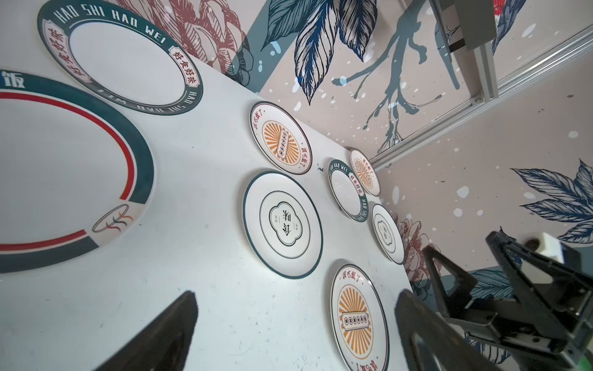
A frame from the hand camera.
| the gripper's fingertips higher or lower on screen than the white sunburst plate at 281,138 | lower |
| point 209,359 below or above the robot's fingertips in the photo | below |
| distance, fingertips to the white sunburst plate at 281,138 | 41.2 centimetres |
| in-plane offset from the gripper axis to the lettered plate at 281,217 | left by 2.2 centimetres and down by 13.5 centimetres |
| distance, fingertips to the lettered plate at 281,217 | 28.3 centimetres |
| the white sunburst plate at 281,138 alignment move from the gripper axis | left by 2.7 centimetres and down by 4.6 centimetres |
